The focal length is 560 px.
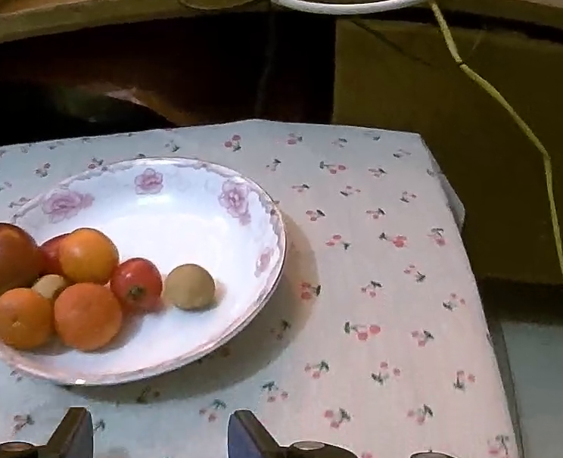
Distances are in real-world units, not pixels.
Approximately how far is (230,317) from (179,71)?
0.979 ft

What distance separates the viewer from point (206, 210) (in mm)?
360

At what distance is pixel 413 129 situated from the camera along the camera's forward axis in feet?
1.506

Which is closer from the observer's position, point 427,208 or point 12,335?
point 12,335

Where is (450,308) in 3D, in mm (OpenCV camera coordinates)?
(98, 43, 310)

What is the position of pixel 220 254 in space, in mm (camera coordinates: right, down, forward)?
(-36, 15, 335)

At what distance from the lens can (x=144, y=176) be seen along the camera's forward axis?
373mm

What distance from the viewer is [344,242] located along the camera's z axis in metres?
0.354

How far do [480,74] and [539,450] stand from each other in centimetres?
39.5

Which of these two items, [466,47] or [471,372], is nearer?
[471,372]

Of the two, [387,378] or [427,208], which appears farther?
[427,208]

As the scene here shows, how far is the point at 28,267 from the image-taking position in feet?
0.936

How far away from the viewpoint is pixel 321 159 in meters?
0.423

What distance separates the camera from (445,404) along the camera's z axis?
0.260 meters

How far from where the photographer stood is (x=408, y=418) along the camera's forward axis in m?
0.255

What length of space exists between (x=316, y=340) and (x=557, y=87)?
12.02 inches

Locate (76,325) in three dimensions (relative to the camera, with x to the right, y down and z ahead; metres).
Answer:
(-0.103, 0.048, 0.268)

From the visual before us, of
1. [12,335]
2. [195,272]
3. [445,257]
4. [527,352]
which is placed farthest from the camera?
[527,352]

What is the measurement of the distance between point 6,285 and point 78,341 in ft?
0.185

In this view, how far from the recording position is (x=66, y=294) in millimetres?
274

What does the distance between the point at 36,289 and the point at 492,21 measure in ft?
1.275

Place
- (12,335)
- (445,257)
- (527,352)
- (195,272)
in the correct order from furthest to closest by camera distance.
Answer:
(527,352), (445,257), (195,272), (12,335)

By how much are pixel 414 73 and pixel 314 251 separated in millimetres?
183
